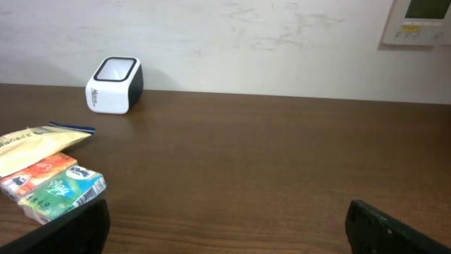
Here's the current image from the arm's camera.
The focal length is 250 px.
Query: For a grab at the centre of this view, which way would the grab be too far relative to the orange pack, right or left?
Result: Right
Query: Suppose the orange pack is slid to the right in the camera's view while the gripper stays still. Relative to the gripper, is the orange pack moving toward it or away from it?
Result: Toward it
